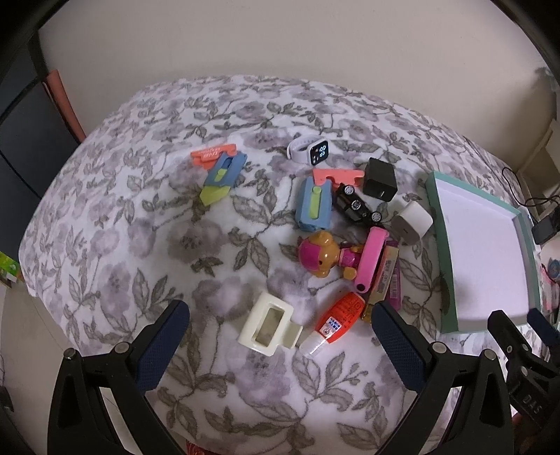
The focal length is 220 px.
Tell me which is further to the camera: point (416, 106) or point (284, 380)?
point (416, 106)

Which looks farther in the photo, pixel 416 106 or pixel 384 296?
pixel 416 106

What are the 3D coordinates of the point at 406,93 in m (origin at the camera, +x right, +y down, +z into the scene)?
(0.315, -0.361, 0.367)

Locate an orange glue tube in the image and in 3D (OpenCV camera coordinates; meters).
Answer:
[334, 324], at (0.050, 0.076, 0.179)

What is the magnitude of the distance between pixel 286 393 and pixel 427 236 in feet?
0.830

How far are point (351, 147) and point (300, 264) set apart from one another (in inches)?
8.16

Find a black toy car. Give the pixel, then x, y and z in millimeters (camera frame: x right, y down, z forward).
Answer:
(357, 207), at (86, -37, 224)

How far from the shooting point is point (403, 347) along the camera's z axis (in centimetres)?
7.1

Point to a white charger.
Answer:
(411,222)

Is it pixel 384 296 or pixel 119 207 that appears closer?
pixel 384 296

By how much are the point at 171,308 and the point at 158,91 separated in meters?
0.687

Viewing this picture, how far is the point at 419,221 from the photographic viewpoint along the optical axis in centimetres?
21.8

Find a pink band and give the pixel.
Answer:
(371, 259)

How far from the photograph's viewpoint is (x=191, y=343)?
0.613ft

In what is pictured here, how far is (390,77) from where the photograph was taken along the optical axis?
1.153 feet

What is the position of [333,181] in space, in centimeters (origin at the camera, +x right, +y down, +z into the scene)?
(6.8, -7.3, 25.4)

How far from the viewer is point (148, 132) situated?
1.153 feet

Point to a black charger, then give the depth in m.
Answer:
[380, 179], 0.241 m

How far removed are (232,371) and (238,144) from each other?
0.304m

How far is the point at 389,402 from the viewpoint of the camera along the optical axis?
15.4cm

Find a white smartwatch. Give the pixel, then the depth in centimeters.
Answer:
(308, 149), 26.4 centimeters

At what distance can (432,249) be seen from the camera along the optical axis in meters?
0.229

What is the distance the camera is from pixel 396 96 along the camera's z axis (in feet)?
1.259
